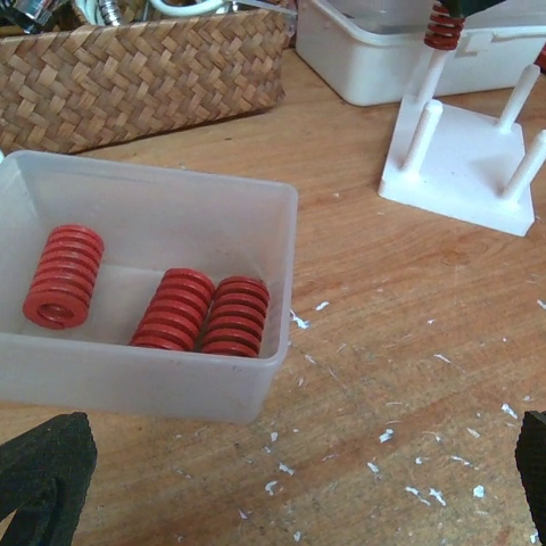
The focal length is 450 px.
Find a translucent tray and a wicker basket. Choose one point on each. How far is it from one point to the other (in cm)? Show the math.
Translucent tray: at (100, 364), depth ≈ 16.3 cm
Wicker basket: at (112, 68), depth ≈ 30.0 cm
Offset in the image plane ≈ 18.4 cm
Depth offset = 30.0 − 16.3 = 13.7 cm
Distance = √(offset in the image plane² + depth offset²) = √(18.4² + 13.7²) = 22.9 cm
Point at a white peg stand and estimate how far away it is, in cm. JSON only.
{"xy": [464, 159], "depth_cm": 37.7}
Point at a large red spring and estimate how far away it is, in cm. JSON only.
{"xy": [441, 25], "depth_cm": 35.2}
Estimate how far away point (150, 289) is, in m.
0.261
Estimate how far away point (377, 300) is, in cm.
28.0
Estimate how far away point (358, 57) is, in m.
0.402
